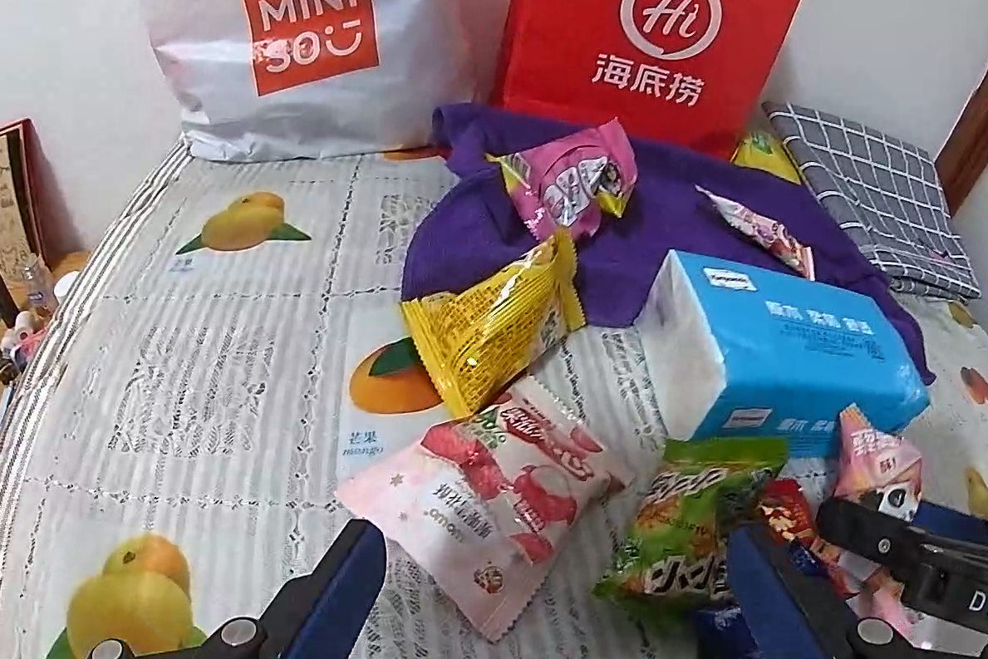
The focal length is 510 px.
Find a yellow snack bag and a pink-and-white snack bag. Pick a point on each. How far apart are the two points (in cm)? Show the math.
Yellow snack bag: at (479, 336), depth ~ 20.8 cm
Pink-and-white snack bag: at (484, 498), depth ~ 17.2 cm
Difference in the image plane ~ 5.9 cm
Depth difference = 20.8 - 17.2 = 3.6 cm
Distance = sqrt(difference in the image plane**2 + depth difference**2) = sqrt(5.9**2 + 3.6**2) = 6.9 cm
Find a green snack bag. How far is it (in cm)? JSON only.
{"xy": [705, 487], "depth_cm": 16.6}
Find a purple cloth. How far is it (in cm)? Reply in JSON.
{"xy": [474, 232], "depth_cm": 24.6}
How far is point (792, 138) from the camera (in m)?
0.452
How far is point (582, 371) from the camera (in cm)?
25.4
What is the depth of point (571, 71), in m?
0.353
